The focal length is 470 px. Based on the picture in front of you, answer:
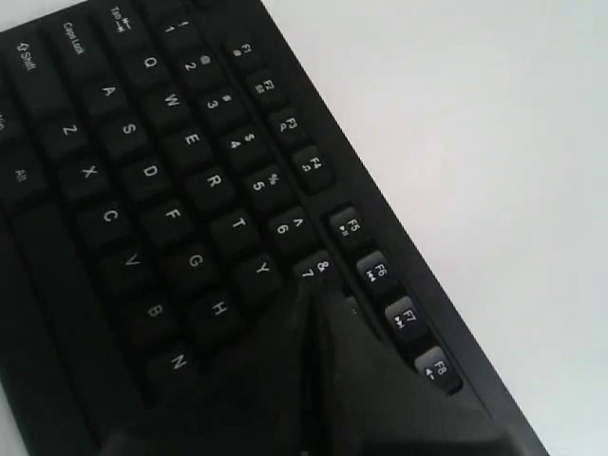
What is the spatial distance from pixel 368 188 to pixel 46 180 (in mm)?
117

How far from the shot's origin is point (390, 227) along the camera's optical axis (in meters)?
0.17

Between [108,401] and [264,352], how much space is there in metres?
0.09

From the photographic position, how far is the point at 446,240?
0.645 ft

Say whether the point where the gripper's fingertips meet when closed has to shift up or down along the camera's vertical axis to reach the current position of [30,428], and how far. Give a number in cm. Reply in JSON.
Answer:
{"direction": "down", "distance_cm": 3.5}

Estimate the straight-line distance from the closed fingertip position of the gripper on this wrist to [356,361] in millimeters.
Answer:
44

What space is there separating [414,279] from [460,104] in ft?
0.31

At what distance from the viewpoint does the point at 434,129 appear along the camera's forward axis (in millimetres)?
212

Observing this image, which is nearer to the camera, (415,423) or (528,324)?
(415,423)

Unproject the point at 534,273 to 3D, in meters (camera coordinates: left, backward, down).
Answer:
(-0.098, -0.200, 0.027)

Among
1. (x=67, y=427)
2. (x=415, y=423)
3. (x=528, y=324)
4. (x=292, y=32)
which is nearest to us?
(x=415, y=423)

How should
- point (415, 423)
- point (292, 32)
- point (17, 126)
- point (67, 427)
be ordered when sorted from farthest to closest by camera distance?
point (292, 32)
point (17, 126)
point (67, 427)
point (415, 423)

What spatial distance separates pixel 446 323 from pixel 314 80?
0.388 feet

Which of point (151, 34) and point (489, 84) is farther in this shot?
point (489, 84)

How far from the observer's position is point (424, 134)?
0.691 feet

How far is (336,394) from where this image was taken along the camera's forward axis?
65mm

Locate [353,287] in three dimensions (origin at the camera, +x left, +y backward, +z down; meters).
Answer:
(-0.018, -0.166, 0.028)

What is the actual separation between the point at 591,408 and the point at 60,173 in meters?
0.22

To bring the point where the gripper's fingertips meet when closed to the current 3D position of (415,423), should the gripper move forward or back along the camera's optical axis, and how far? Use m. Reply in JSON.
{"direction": "back", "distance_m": 0.064}

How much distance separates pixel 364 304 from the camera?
6.47 inches

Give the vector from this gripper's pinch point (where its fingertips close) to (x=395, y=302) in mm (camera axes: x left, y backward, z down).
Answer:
(-30, -43, -1)

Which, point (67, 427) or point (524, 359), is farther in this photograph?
point (524, 359)

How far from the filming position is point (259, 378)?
7.0 cm

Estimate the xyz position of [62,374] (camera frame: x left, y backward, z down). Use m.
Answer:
(0.076, -0.150, 0.052)

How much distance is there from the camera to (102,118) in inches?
6.94

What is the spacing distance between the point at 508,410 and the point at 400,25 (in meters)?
0.17

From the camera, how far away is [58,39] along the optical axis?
184 mm
